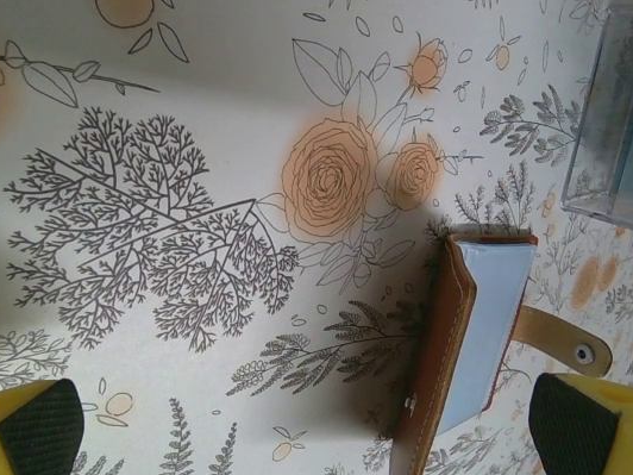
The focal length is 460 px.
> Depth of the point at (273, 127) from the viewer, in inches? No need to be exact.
5 inches.
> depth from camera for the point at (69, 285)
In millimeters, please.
108 millimeters.
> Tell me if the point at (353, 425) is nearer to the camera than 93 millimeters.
No.
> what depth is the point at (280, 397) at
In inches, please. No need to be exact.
7 inches.
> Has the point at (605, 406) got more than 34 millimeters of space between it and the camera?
Yes.
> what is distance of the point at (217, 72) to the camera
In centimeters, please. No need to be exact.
12 centimeters.
